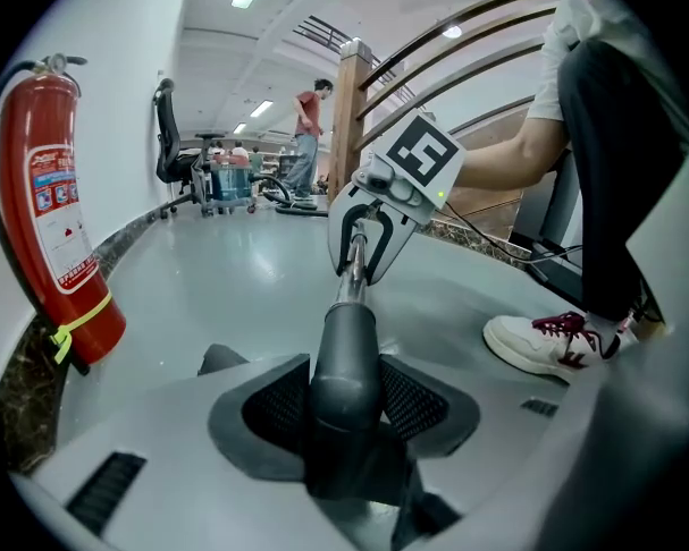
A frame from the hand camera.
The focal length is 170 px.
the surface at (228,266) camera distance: 41 centimeters
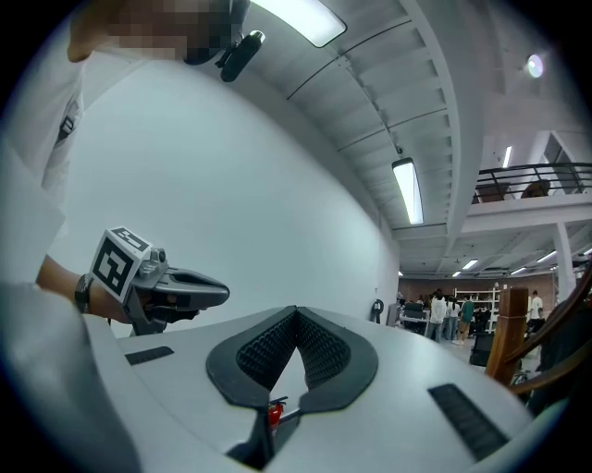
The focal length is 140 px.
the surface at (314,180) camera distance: 100 centimeters
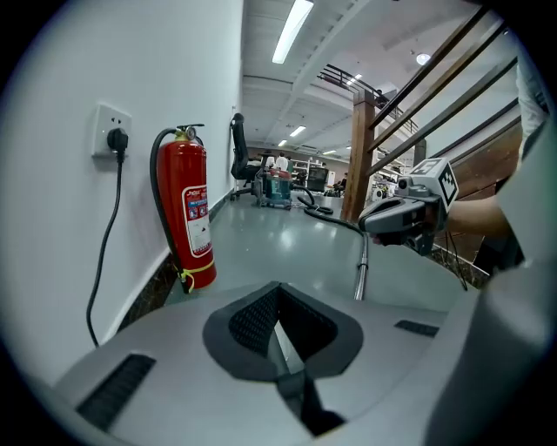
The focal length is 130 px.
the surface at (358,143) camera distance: 100 centimeters
